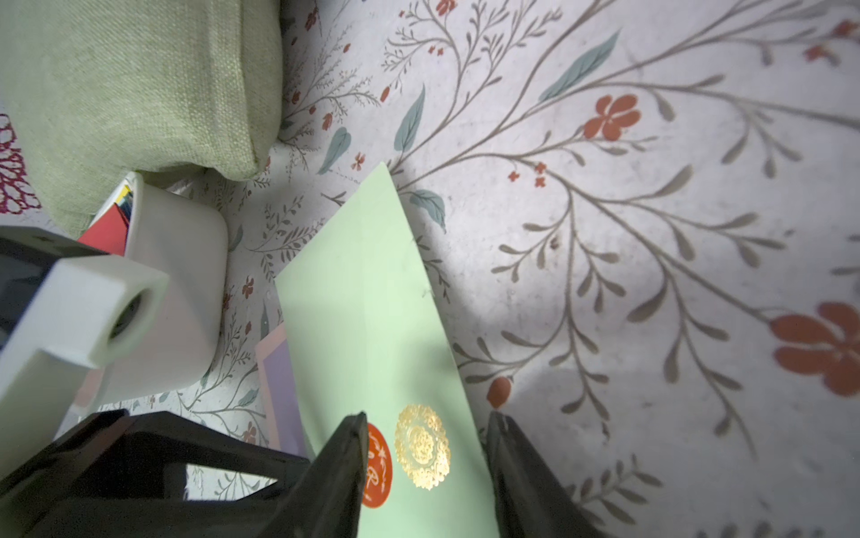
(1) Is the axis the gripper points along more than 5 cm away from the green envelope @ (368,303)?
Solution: no
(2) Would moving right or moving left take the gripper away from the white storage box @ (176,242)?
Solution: right
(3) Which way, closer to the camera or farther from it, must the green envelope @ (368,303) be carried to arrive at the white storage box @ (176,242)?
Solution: farther
